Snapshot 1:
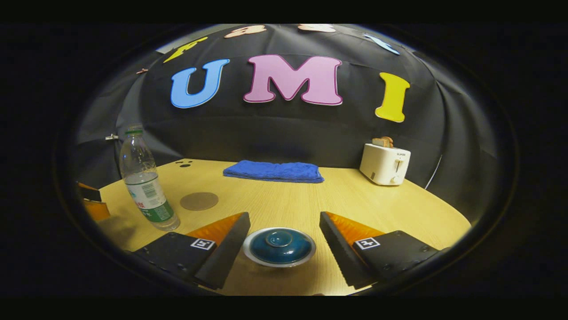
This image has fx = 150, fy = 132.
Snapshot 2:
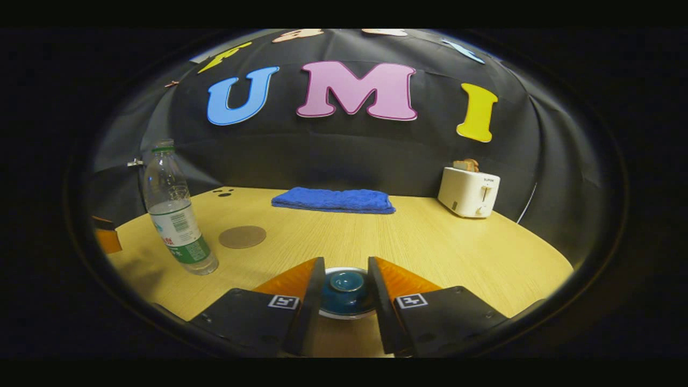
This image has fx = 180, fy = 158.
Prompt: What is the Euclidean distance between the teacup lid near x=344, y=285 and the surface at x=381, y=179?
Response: 541 mm.

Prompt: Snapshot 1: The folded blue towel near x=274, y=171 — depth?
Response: 537 mm.

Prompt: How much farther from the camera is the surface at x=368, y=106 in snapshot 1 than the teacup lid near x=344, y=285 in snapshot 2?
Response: 373 mm.

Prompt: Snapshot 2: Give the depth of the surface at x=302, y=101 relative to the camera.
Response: 504 mm.

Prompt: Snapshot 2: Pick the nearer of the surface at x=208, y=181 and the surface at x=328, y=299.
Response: The surface at x=328, y=299.

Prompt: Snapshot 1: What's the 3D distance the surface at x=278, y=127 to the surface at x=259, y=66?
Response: 337 mm.

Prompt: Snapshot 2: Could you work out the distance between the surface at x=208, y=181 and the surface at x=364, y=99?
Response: 858 mm.

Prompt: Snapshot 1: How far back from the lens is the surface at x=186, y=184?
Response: 401 mm.

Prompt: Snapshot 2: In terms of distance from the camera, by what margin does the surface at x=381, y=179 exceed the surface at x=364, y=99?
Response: 138 mm.

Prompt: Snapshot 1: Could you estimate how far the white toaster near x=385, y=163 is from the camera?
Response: 412 mm.

